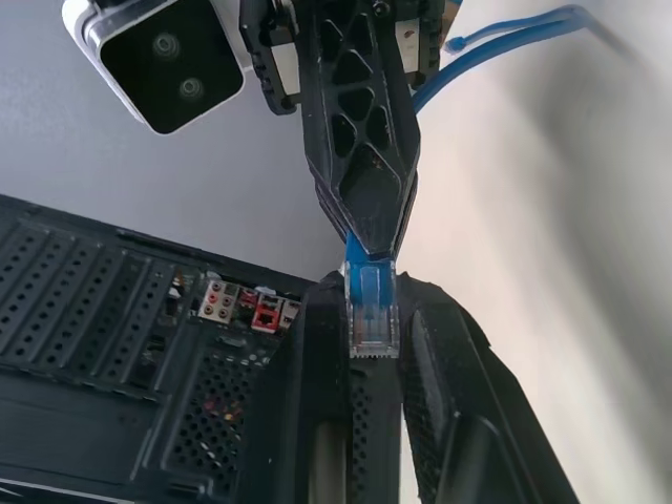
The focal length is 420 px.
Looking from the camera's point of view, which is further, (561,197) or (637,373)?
(561,197)

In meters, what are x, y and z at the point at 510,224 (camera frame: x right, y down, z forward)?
(0.105, -0.019, 0.250)

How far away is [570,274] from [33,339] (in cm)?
33.5

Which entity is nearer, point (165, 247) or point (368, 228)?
point (368, 228)

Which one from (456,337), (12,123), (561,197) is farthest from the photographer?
(12,123)

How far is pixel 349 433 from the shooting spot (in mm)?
62

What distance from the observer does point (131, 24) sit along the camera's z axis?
121 mm

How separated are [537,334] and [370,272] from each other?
0.482ft

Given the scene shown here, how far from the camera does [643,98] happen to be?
18.2 cm

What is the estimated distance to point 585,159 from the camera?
20.6 cm

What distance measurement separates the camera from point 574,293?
0.611ft

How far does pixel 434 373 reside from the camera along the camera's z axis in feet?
0.218

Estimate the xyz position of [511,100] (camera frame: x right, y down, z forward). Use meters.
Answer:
(0.124, -0.110, 0.291)

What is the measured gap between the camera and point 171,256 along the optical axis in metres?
0.350

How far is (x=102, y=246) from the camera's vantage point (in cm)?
34.0

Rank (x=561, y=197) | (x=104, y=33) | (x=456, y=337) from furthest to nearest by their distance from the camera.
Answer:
(x=561, y=197) > (x=104, y=33) > (x=456, y=337)

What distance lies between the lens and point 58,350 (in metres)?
0.283

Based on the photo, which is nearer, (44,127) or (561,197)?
(561,197)

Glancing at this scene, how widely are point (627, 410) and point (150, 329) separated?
292 millimetres

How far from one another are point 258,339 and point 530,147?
0.236 m

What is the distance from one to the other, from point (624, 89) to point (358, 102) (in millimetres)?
172

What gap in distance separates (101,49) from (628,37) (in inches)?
9.18

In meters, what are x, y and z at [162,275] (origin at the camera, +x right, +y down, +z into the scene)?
(-0.143, 0.017, 0.337)
